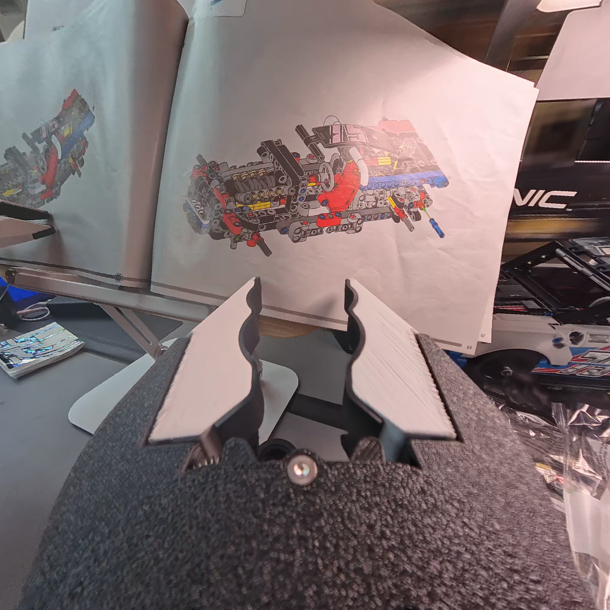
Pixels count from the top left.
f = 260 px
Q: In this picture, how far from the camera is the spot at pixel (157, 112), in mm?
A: Estimated at 168 mm.
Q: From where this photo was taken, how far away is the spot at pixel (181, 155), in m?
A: 0.16 m.
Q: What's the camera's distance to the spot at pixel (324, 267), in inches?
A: Its depth is about 6 in.
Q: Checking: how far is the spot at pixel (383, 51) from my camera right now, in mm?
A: It's 155 mm away.
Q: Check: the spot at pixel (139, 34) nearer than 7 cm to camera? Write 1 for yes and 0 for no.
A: 0
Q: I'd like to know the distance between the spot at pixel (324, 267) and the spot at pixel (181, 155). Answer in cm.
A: Just about 12 cm.
